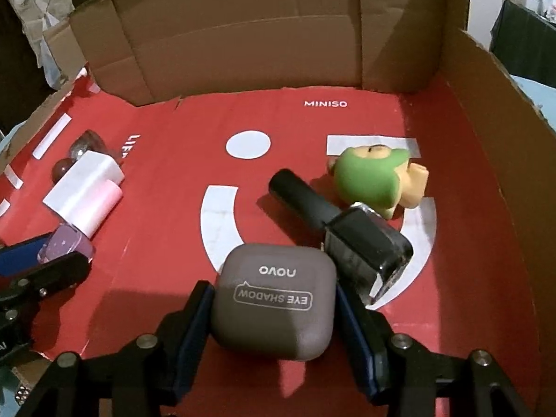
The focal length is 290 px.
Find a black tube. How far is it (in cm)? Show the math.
Pixel: (288, 187)
Edge pixels: (293, 211), (311, 188)
Size in the image = √((311 - 293)² + (211 - 188)²) = 29 px
Physical size ≈ 1.4 cm
Depth = focal length · physical size / size in the image = 290 · 1.4 / 29 = 14.0 cm
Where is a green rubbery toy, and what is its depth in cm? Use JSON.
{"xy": [379, 177], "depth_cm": 12.4}
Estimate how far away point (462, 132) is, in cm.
15.0
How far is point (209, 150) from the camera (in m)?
0.203
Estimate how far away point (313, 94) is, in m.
0.230
